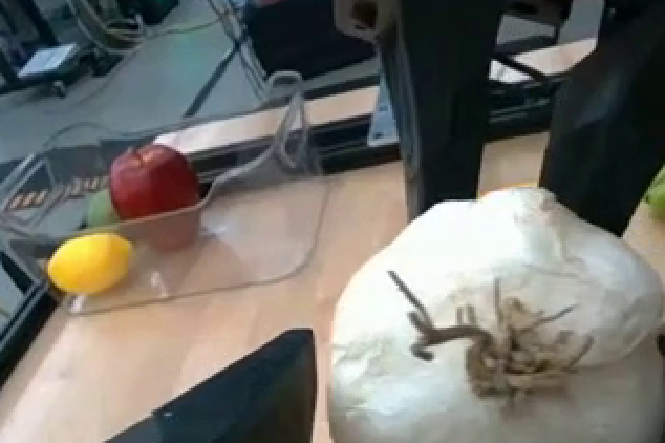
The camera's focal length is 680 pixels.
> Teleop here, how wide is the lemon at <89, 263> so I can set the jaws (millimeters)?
65 mm
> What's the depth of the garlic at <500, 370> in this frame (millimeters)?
79 mm
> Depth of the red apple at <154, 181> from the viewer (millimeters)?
573 mm
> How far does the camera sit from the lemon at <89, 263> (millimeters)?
550 mm
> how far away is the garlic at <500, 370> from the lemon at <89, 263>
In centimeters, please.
54.6 cm
